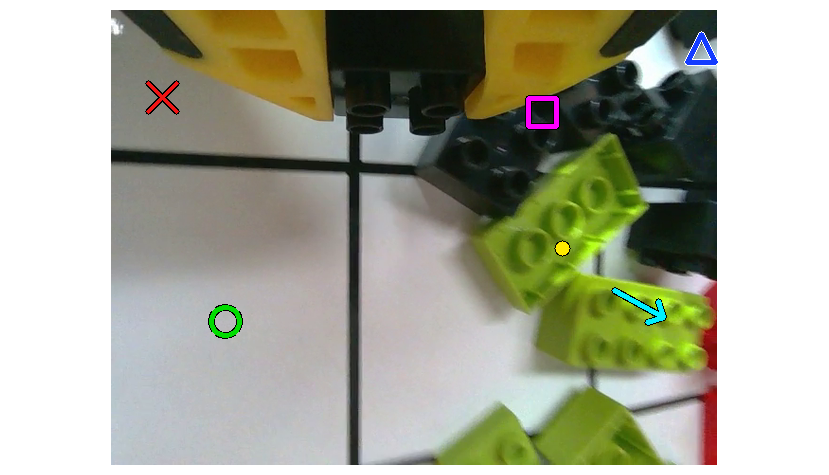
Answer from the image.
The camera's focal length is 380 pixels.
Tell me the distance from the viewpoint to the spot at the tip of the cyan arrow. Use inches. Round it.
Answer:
5 inches.
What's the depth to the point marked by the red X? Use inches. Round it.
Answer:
4 inches.
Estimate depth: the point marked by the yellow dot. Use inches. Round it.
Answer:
5 inches.
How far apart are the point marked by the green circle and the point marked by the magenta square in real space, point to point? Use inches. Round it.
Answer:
5 inches.
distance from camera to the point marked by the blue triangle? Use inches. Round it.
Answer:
6 inches.
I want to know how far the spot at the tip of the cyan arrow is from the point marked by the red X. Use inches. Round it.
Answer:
7 inches.
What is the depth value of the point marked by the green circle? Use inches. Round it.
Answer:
4 inches.
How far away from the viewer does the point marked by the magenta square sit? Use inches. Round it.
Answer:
5 inches.
